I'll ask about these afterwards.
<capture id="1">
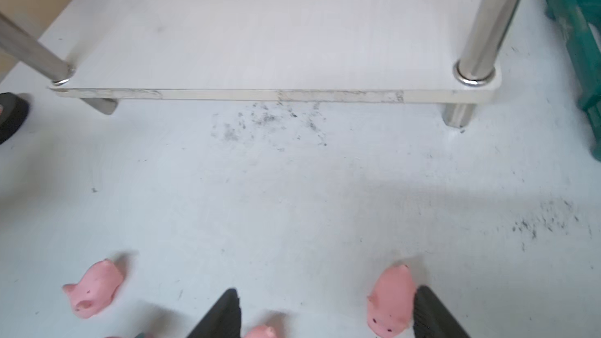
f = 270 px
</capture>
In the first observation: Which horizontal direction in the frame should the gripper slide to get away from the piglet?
right

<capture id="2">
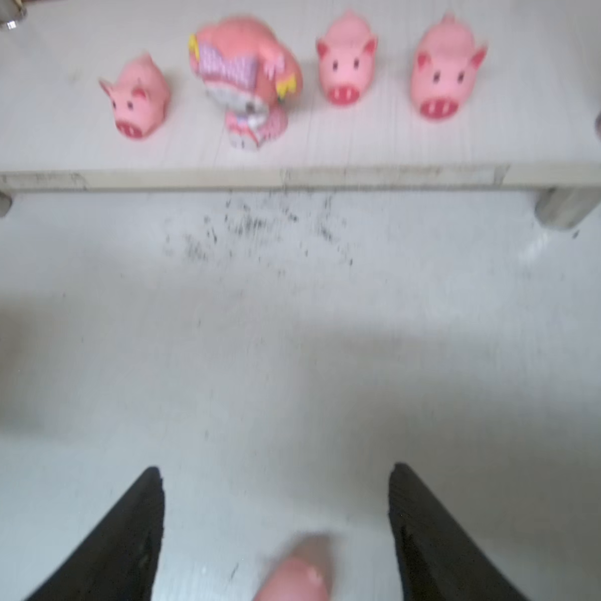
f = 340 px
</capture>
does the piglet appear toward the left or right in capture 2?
left

